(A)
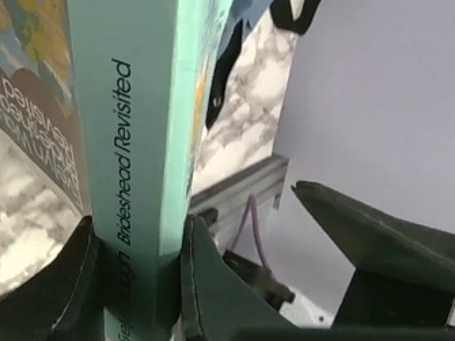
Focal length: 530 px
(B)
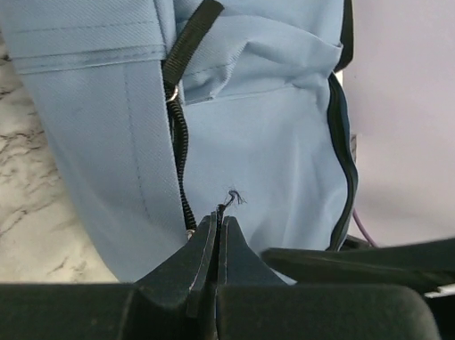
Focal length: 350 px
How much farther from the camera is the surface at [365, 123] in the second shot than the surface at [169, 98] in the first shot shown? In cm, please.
60.8 centimeters
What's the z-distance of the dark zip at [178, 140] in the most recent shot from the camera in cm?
around 16.3 centimeters
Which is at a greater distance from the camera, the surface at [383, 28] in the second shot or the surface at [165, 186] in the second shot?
the surface at [383, 28] in the second shot
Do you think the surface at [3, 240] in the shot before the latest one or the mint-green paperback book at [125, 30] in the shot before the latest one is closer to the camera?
the mint-green paperback book at [125, 30] in the shot before the latest one
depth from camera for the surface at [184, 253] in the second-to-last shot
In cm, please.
around 11.3 centimeters
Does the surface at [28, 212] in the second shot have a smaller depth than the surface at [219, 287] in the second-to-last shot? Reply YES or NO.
NO
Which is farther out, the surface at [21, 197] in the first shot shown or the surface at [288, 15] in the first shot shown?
the surface at [288, 15] in the first shot shown
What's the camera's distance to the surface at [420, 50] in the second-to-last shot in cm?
around 71.1 centimeters
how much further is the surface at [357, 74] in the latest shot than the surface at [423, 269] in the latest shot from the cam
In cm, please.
around 47.9 centimeters
